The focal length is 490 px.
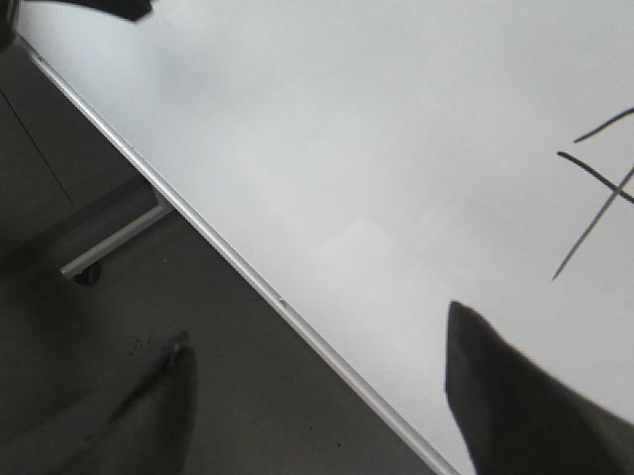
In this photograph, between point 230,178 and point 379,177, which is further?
point 230,178

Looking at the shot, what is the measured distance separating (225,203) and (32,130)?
824mm

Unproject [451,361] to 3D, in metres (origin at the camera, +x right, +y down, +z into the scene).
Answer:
(0.031, 0.031, 0.112)

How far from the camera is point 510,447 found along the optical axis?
8.3 cm

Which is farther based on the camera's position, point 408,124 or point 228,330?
point 228,330

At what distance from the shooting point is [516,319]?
1.139ft

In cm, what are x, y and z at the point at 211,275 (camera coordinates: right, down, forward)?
(-25.9, 12.5, 123.3)

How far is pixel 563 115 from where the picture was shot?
0.985ft

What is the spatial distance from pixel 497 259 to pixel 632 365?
0.334 ft

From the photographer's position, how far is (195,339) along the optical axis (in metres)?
1.149

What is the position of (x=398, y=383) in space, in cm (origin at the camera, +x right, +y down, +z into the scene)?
(7.3, 13.6, 42.4)

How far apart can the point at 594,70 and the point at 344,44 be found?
175 mm

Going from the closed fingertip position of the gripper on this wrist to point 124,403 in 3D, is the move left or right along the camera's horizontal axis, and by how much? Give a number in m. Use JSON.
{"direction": "left", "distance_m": 0.034}

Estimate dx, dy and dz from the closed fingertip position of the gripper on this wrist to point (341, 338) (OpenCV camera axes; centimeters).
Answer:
(2.2, 7.3, 33.6)

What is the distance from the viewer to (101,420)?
7.5cm

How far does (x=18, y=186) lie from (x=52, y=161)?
0.097 m

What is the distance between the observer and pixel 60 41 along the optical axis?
0.619 meters

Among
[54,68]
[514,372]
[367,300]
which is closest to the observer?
[514,372]

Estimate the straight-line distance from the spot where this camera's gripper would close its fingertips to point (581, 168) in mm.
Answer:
254

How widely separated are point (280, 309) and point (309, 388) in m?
0.663

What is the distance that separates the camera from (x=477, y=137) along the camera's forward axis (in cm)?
33.4

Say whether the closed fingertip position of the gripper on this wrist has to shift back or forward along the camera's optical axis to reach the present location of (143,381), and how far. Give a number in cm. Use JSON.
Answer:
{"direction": "back", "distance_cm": 3.0}

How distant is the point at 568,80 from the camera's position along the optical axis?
0.295 metres

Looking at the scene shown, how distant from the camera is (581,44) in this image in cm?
28.6

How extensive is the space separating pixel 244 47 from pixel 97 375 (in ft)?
3.049

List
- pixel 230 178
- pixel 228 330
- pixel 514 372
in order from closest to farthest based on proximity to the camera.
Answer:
pixel 514 372, pixel 230 178, pixel 228 330
